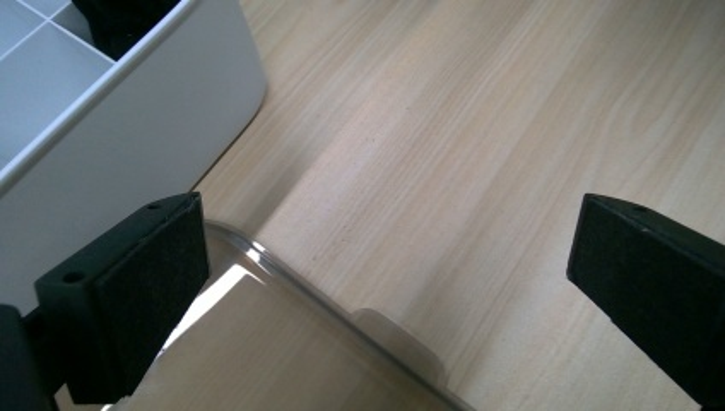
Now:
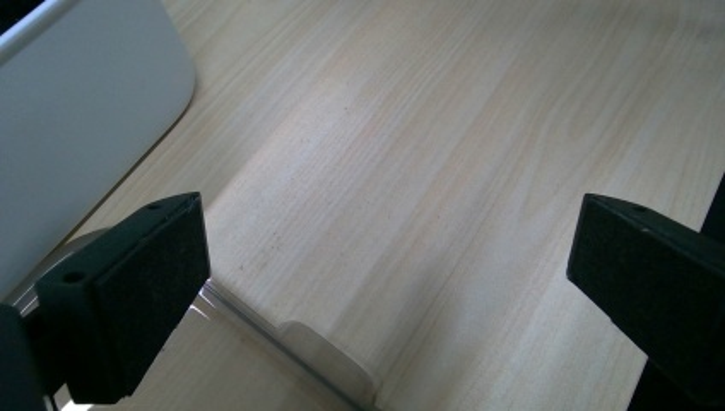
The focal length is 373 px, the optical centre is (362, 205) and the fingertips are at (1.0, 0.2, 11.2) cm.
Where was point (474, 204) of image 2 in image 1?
[537, 199]
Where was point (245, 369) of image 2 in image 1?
[323, 350]
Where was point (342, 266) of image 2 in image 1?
[411, 257]
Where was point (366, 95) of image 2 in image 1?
[427, 95]
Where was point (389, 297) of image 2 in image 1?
[456, 287]
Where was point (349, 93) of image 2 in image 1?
[410, 94]
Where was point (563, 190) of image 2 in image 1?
[628, 185]
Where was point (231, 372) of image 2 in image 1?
[310, 354]
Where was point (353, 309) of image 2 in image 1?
[422, 297]
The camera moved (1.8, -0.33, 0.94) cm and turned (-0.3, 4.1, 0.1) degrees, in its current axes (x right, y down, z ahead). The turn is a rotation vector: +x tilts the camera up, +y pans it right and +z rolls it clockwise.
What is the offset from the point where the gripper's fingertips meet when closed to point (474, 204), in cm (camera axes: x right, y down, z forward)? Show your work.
Match in image 1: (537, 199)
Lens distortion: small
With the camera's turn undone = (537, 199) rotated by (0.3, -4.1, -0.1) degrees = (505, 197)
Disparity in x = 505 − 474 = 31 px
Pixels from centre = 505 − 362 = 143 px
Depth = (focal length × move right − pixels from centre × move ahead) ÷ disparity = (373 × 1.8 − 143 × 0.94) ÷ 31 = (671.4 − 134.42) ÷ 31 = 536.98 ÷ 31 = 17.3 cm
Right of the camera = (x − centre x) × depth ÷ focal length = (474 − 362) × 17.3 ÷ 373 = 5.2 cm
Down from the camera = (y − centre y) × depth ÷ focal length = (204 − 205) × 17.3 ÷ 373 = 0.0 cm
From the fingertips = (right, down, depth) − fingertips = (5.2, 0.0, 17.3) − (1.0, 0.2, 11.2) = (4.2, -0.2, 6.1) cm
Is that point where the fingertips would close? no
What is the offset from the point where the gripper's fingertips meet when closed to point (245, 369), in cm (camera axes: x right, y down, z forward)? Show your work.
Match in image 1: (323, 350)
Lens distortion: small
With the camera's turn undone = (323, 350) rotated by (0.3, -4.1, -0.1) degrees = (296, 349)
Disparity in x = 296 − 245 = 51 px
Pixels from centre = 296 − 362 = -66 px
Depth = (focal length × move right − pixels from centre × move ahead) ÷ disparity = (373 × 1.8 − (-66) × 0.94) ÷ 51 = (671.4 − (-62.04)) ÷ 51 = 733.44 ÷ 51 = 14.4 cm
Right of the camera = (x − centre x) × depth ÷ focal length = (245 − 362) × 14.4 ÷ 373 = -4.5 cm
Down from the camera = (y − centre y) × depth ÷ focal length = (369 − 205) × 14.4 ÷ 373 = 6.3 cm
From the fingertips = (right, down, depth) − fingertips = (-4.5, 6.3, 14.4) − (1.0, 0.2, 11.2) = (-5.5, 6.1, 3.2) cm
Is that point where the fingertips would close? no
